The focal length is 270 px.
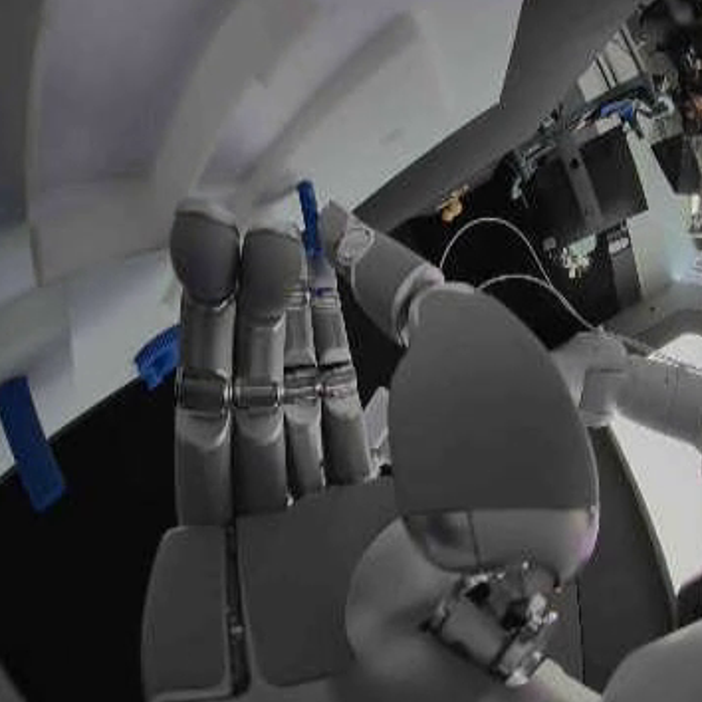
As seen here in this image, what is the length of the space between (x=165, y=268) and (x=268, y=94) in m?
0.087

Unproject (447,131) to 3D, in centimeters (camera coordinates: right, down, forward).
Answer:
(7.4, -13.7, 17.1)

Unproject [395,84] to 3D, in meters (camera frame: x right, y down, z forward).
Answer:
(0.017, -0.085, 0.084)

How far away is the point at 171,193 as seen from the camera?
69 millimetres

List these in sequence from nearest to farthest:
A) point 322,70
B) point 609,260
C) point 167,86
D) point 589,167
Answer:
point 167,86 → point 322,70 → point 589,167 → point 609,260

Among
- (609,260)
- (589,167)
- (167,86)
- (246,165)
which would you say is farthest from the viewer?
(609,260)

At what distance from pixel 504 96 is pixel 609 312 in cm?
314.3

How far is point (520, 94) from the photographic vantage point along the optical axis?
15.5 centimetres

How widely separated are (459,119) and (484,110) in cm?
3.1

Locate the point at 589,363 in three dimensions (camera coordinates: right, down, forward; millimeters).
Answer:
(356, 23, 300)

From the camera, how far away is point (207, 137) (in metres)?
0.060

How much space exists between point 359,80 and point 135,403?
68.7 cm

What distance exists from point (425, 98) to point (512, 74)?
82 millimetres

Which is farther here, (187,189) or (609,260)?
(609,260)

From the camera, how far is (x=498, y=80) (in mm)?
116

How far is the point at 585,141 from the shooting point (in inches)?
25.83

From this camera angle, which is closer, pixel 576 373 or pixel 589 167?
pixel 576 373

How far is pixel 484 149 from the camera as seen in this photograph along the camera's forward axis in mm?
306

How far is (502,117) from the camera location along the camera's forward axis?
0.201m

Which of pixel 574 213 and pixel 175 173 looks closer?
pixel 175 173

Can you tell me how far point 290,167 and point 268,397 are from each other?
77 mm

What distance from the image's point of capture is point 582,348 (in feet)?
1.051

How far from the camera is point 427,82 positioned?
9.2cm
